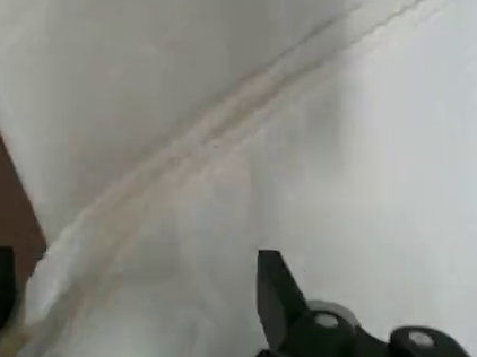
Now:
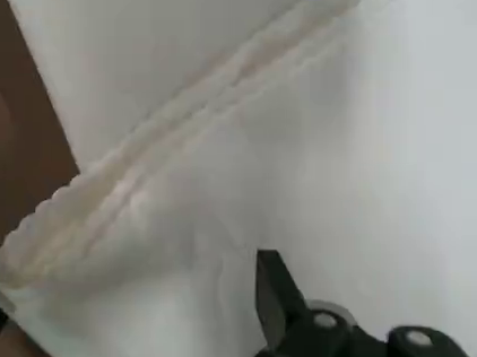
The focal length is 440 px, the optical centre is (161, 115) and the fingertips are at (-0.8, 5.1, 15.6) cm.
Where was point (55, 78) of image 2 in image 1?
[24, 154]
